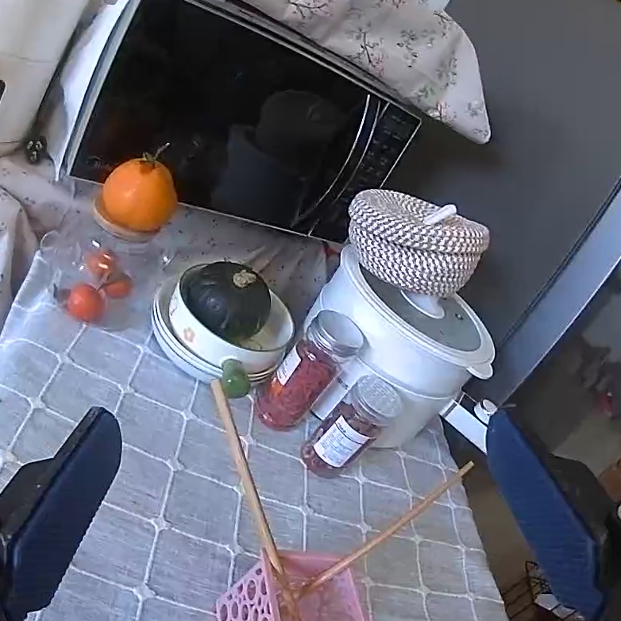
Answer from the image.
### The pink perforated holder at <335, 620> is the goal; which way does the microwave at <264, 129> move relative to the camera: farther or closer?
closer

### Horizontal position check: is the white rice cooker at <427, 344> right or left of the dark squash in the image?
right

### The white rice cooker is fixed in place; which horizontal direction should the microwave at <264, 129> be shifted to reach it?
right

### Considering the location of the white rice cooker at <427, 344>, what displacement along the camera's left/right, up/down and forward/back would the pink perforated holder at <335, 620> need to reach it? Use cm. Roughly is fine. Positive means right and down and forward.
(+11, -18, +22)

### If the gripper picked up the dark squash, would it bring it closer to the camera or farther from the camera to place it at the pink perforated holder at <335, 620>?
closer

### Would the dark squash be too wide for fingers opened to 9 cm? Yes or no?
Yes

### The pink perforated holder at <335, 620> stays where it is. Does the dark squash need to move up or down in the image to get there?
down

